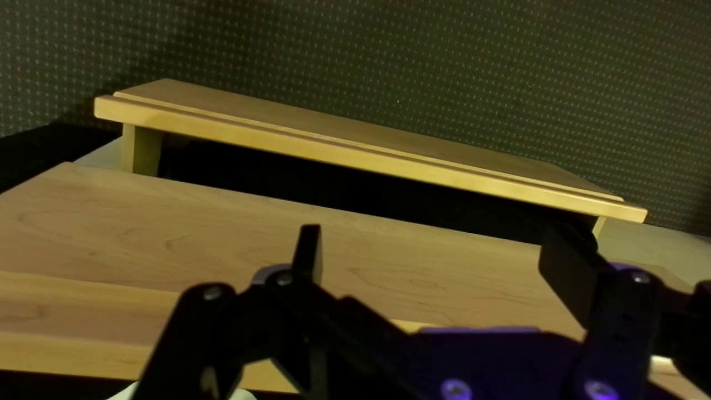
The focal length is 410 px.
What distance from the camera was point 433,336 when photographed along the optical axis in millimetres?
94

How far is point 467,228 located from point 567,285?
13.23 inches

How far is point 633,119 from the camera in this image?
1.234m

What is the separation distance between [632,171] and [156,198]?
143.6 cm

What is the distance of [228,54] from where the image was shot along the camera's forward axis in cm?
103.4

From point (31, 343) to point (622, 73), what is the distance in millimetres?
1414

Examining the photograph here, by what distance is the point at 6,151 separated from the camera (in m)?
0.799

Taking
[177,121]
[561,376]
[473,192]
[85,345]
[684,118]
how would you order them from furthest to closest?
1. [684,118]
2. [473,192]
3. [177,121]
4. [85,345]
5. [561,376]

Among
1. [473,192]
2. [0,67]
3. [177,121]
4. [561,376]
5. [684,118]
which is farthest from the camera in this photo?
[684,118]

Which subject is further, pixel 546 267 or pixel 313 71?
pixel 313 71

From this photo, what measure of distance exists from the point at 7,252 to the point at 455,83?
42.82 inches

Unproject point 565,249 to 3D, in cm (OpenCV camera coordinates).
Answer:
(7.3, 1.7, 14.3)

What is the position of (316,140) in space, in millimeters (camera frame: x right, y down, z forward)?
(-42, -63, 420)

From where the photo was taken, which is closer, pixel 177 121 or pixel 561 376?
pixel 561 376

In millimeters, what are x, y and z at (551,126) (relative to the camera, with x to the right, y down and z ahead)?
(579, -225, 1221)

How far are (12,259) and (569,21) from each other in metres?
1.273

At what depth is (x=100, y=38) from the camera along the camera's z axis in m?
0.987

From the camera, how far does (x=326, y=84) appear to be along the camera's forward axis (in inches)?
42.96

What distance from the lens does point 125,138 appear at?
0.426 m

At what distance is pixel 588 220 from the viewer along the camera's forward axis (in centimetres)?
52.3

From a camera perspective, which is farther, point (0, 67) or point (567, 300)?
point (0, 67)

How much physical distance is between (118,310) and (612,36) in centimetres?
134.2

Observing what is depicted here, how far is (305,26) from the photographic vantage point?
102.9cm
